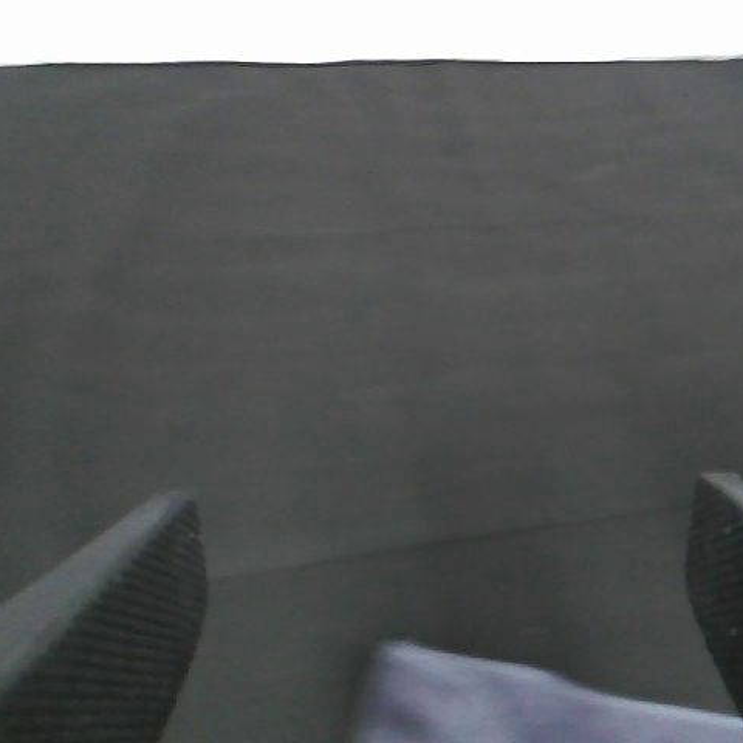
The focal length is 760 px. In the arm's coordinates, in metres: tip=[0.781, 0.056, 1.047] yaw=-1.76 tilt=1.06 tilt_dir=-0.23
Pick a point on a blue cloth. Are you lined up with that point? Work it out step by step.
Blue cloth: at (426, 695)
Where the gripper would land if lowered vertically: below the image
Offset right in the image ≈ 0.022 m
Offset up in the image ≈ 0.056 m
Image right, in the arm's axes = (cos(yaw), sin(yaw)) = (cos(-1.76), sin(-1.76)) = (-0.188, -0.982)
Image up, in the arm's axes = (-sin(yaw), cos(yaw)) = (0.982, -0.188)
Move = offset right * image right + offset up * image up = 0.022 * (-0.188, -0.982) + 0.056 * (0.982, -0.188) = (0.051, -0.032) m
Goal = tip + move = (0.781, 0.056) + (0.051, -0.032) = (0.832, 0.024) m
Distance to move = sqrt(0.051^2 + (-0.032)^2) = 0.060 m
Lined up (within 0.02 m)? 0.060 >= 0.02, so no
